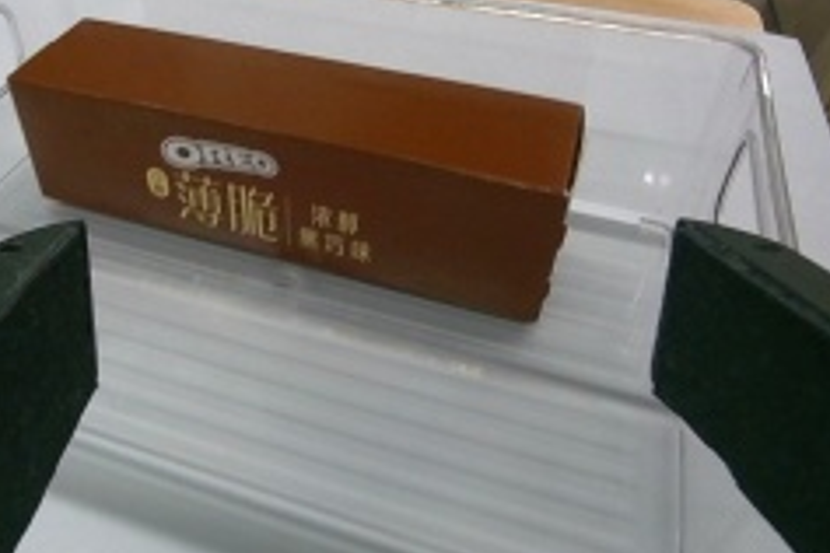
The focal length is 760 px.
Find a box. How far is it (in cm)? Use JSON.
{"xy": [302, 169], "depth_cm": 23.3}
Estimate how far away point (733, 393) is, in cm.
8.4
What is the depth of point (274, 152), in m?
0.233
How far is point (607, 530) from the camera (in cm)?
18.4
